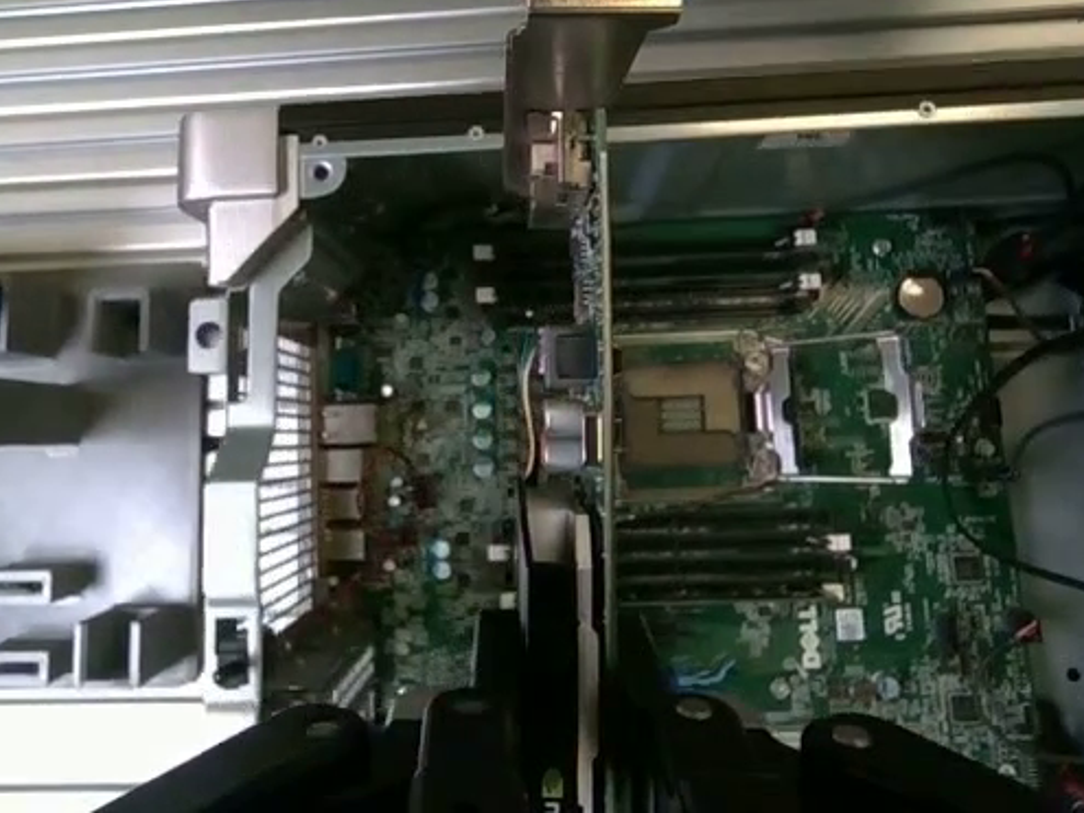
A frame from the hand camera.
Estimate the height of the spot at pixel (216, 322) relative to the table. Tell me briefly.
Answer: Its height is 5.9 inches.
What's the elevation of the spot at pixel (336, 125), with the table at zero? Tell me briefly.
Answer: Its height is 6.6 inches.
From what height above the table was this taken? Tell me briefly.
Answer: The camera is at 16.6 inches.
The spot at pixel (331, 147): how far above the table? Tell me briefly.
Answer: Its height is 6.5 inches.
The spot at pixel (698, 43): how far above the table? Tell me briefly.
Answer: Its height is 0.0 inches.
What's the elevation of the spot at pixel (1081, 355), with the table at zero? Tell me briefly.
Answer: Its height is 0.0 inches.
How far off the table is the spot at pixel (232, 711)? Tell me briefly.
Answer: Its height is 6.4 inches.
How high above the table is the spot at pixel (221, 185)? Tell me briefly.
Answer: It's 6.6 inches up.
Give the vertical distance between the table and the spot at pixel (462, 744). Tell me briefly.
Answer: It's 12.7 inches up.
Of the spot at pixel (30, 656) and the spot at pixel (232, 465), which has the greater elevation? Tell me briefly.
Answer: The spot at pixel (232, 465) is higher.
